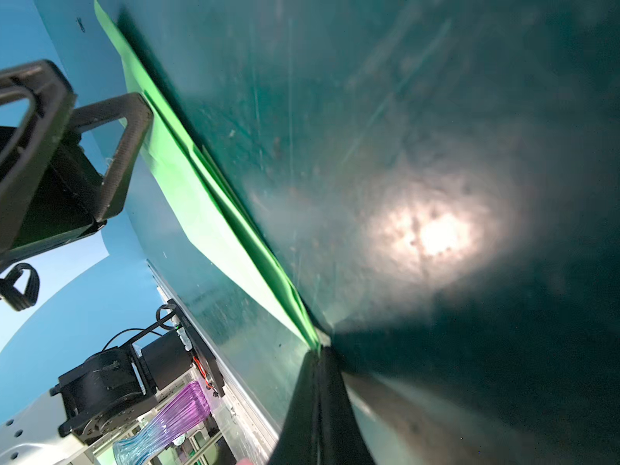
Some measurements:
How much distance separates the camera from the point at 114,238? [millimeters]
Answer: 586 mm or so.
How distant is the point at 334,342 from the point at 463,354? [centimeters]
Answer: approx 5 cm
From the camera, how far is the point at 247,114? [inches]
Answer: About 3 in from the camera.
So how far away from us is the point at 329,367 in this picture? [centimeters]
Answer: Estimated at 8 cm.
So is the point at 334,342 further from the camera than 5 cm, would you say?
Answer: Yes.
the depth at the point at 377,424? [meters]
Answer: Roughly 0.09 m.
